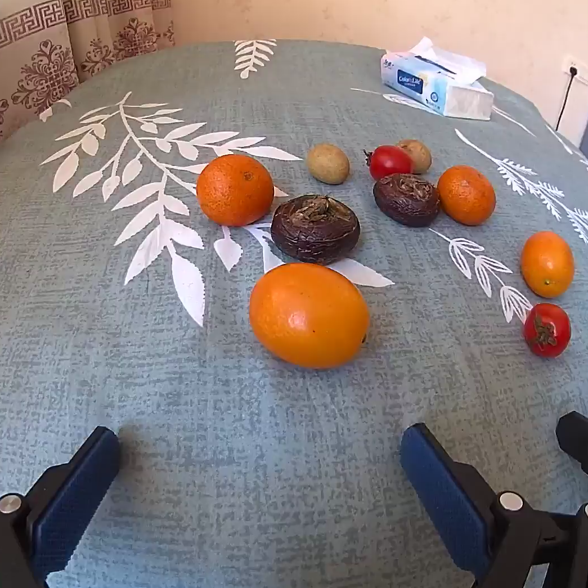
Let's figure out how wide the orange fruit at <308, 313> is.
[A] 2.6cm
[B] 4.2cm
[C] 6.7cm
B

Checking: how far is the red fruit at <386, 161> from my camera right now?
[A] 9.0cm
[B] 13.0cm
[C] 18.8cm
C

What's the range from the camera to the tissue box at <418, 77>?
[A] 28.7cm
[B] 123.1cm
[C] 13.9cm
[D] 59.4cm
A

